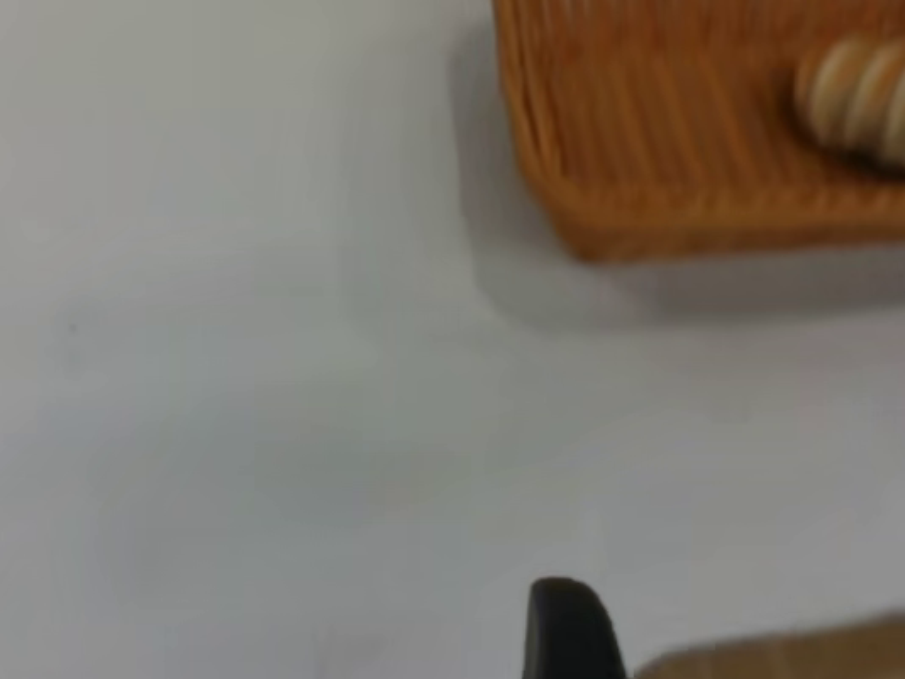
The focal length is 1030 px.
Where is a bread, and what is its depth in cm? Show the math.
Pixel: (849, 80)
Edges: (849, 39), (849, 151)
Span in the image = 151 − 39 = 112 px
True span ≈ 5.1 cm
Distance from the camera = focal length × true span / span in the image = 1030 × 5.1 / 112 = 46.9 cm
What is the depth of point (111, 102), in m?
0.56
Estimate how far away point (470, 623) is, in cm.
43.5
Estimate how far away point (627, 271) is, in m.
0.51
